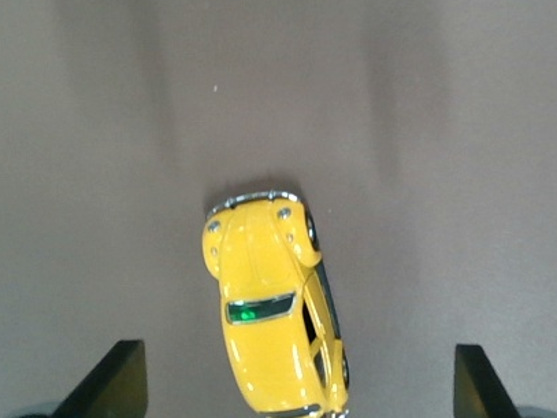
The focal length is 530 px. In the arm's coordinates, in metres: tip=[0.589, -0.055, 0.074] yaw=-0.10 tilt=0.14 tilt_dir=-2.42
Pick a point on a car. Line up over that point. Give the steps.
Car: at (274, 310)
Going straight down, the gripper lands at: (330, 259)
Offset right in the image ≈ -0.019 m
Offset up in the image ≈ -0.007 m
Image right, in the arm's axes = (cos(yaw), sin(yaw)) = (cos(-0.10), sin(-0.10)) = (0.995, -0.100)
Image up, in the arm's axes = (-sin(yaw), cos(yaw)) = (0.100, 0.995)
Move = offset right × image right + offset up × image up = -0.019 × (0.995, -0.100) + (-0.007) × (0.100, 0.995) = (-0.020, -0.005) m
New position = tip + move = (0.589, -0.055) + (-0.020, -0.005) = (0.569, -0.060) m
Length of the move = √((-0.020)² + (-0.005)²) = 0.021 m
Lined up already (within 0.02 m)? 0.021 ≥ 0.02, so no
